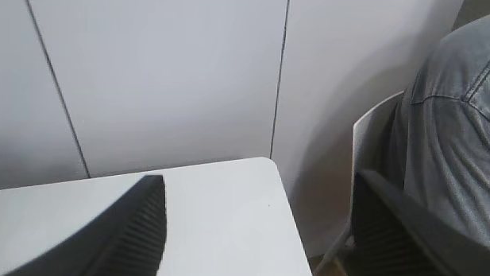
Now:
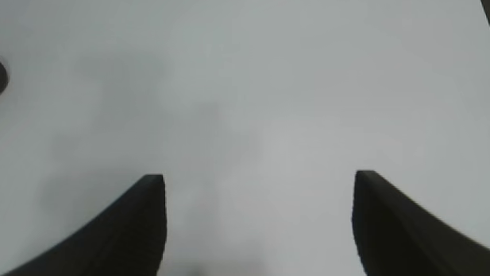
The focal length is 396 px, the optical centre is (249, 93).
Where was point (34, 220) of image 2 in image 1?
out of view
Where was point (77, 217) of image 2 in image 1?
out of view
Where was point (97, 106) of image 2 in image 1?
out of view
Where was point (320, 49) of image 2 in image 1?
out of view
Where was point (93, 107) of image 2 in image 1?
out of view
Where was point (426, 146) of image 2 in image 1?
out of view
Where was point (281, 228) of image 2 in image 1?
out of view
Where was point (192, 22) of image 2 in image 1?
out of view
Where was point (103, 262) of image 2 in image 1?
on the gripper
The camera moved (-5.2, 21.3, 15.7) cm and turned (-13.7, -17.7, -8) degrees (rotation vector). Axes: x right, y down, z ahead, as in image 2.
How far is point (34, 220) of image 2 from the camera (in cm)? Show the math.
Same point in image 1: out of view, so can't triangulate
Estimated depth ≈ 34.5 cm
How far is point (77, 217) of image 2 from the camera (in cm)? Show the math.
Same point in image 1: out of view, so can't triangulate
Estimated depth ≈ 34.6 cm
